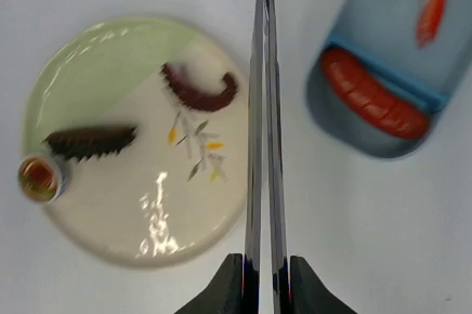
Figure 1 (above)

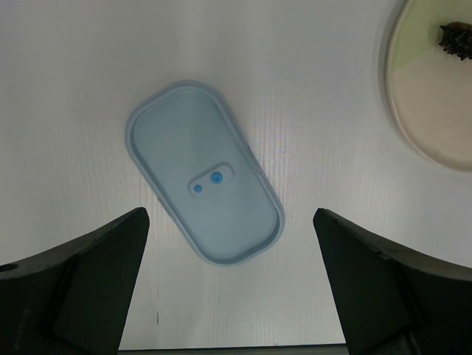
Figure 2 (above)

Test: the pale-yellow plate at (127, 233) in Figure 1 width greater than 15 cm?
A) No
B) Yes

B)

